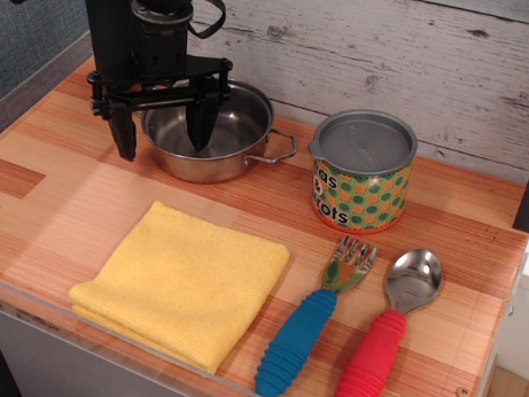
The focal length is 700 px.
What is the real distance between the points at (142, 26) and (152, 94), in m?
0.05
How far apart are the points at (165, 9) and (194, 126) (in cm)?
10.2
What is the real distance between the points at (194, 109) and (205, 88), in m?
0.03
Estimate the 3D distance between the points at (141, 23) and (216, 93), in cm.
7.2
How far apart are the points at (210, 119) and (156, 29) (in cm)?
8.3
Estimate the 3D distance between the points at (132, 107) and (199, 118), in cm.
5.1
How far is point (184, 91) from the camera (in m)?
0.50
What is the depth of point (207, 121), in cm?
50.6
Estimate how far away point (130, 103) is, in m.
0.48
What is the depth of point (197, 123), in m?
0.51
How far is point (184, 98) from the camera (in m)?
0.50
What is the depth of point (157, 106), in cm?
49.5
